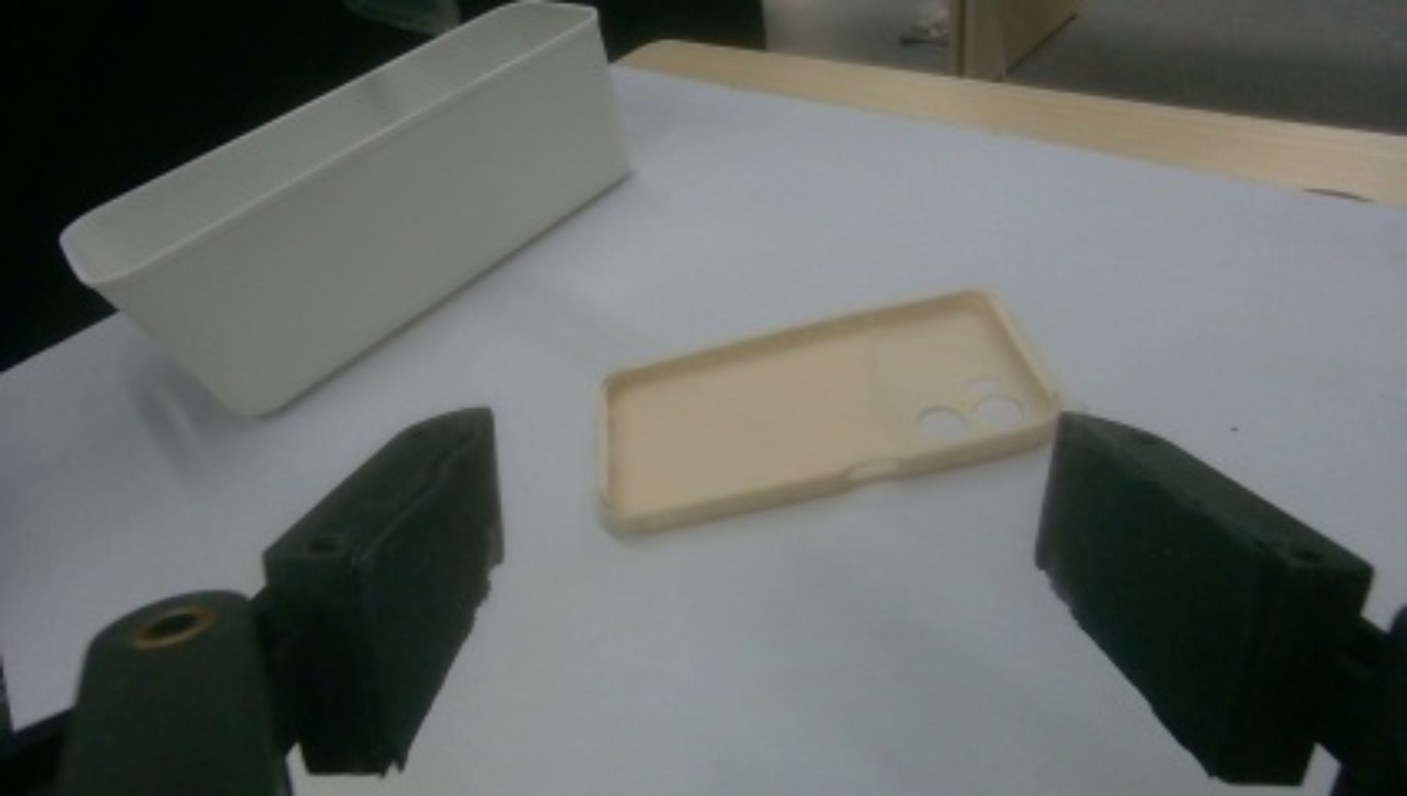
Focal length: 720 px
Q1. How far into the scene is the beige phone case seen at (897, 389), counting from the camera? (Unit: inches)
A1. 11.1 in

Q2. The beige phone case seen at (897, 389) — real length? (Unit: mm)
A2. 170 mm

